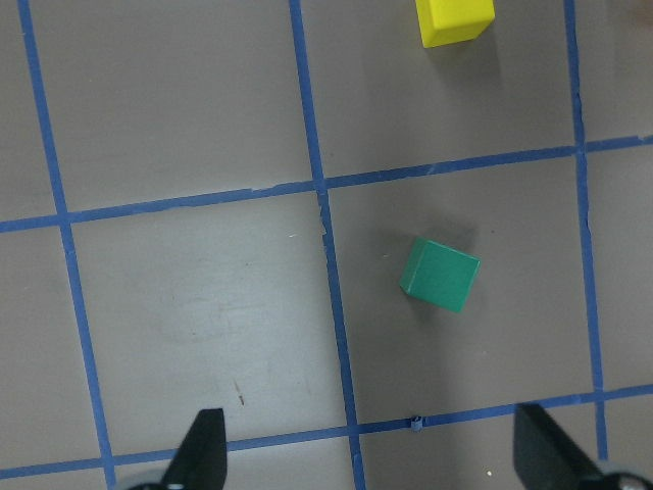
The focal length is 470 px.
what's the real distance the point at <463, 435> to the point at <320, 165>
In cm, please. 29.5
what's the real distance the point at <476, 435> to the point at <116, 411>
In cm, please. 35.1
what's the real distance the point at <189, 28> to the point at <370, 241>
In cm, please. 25.1
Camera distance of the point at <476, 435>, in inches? 18.2
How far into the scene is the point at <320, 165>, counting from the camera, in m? 0.433
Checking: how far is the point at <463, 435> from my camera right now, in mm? 461
